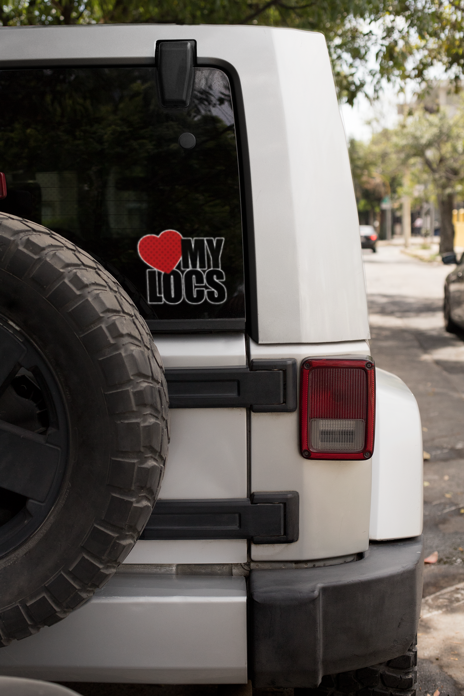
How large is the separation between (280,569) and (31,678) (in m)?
0.74

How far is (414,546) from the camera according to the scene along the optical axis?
195 centimetres

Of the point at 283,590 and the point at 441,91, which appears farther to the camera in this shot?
the point at 441,91

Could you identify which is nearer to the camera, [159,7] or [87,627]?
[87,627]

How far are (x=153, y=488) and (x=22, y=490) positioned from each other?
0.32 meters

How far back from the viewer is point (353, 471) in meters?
1.84

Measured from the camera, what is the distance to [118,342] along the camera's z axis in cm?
151

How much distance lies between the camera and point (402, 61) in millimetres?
7957

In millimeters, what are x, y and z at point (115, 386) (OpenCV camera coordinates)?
(-269, 89, 1512)

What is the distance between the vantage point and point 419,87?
9.87 meters

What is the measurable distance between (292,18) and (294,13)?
158mm

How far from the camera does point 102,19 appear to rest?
772 centimetres

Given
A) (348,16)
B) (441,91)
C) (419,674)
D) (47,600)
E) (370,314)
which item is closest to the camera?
(47,600)

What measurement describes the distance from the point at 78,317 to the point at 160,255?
41 cm

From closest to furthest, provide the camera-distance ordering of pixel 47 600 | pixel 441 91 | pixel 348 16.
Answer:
pixel 47 600 < pixel 348 16 < pixel 441 91

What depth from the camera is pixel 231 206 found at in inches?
71.2

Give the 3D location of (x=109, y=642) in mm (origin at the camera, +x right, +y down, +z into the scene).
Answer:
(-328, 787, 1746)

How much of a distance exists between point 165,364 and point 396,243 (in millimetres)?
52071

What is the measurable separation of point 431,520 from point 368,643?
2610 millimetres

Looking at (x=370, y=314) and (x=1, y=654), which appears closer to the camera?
(x=1, y=654)

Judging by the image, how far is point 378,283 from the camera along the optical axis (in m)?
19.3

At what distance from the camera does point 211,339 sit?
5.95 feet

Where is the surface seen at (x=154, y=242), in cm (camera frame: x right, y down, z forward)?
(-22, -29, 182)
